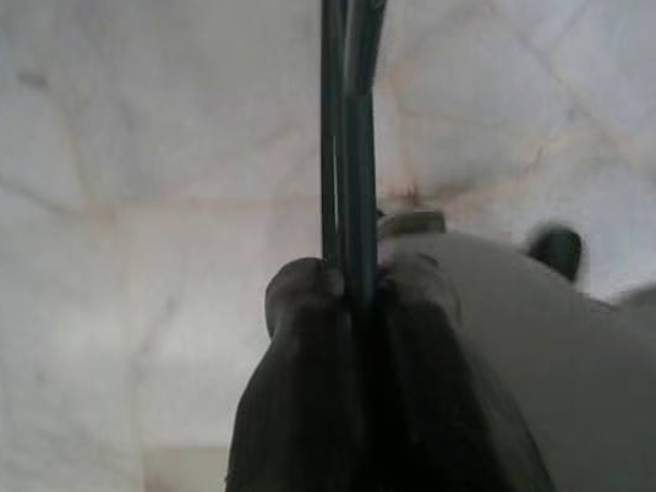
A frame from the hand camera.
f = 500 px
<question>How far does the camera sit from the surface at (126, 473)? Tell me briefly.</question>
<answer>Measured from the camera, the surface at (126, 473) is 66 cm away.</answer>
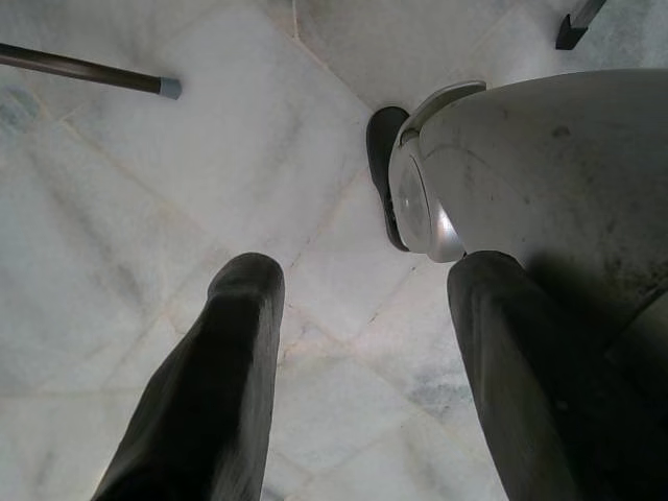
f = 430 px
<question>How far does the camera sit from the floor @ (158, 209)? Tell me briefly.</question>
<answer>Measured from the camera, the floor @ (158, 209) is 61 cm away.</answer>
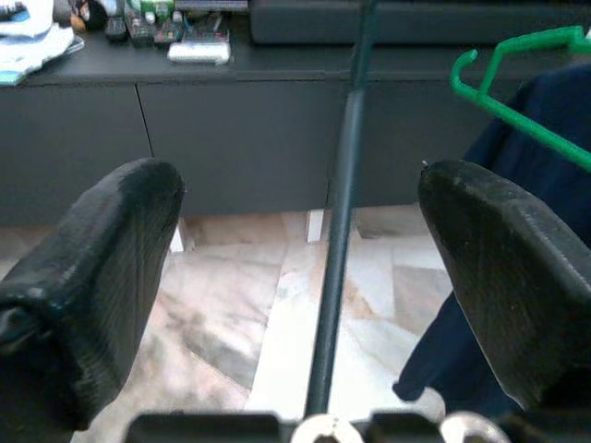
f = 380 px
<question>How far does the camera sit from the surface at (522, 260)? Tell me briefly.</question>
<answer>Measured from the camera, the surface at (522, 260) is 6 cm away.</answer>
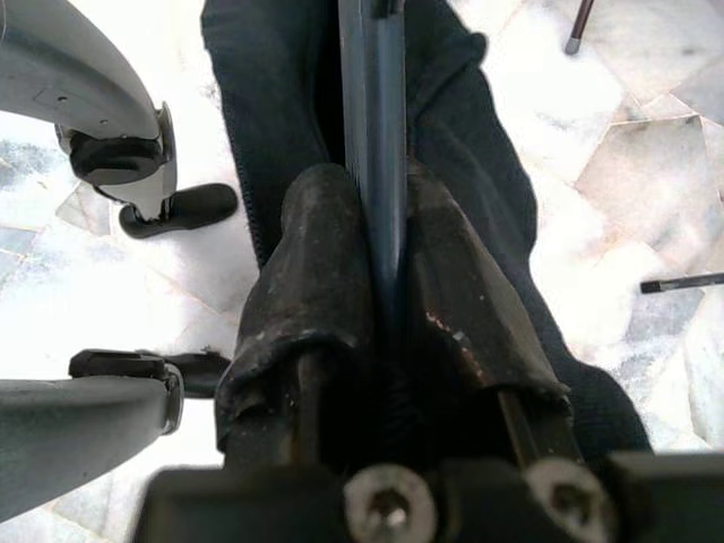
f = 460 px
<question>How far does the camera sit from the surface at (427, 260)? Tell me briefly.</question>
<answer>Measured from the camera, the surface at (427, 260) is 6 cm away.</answer>
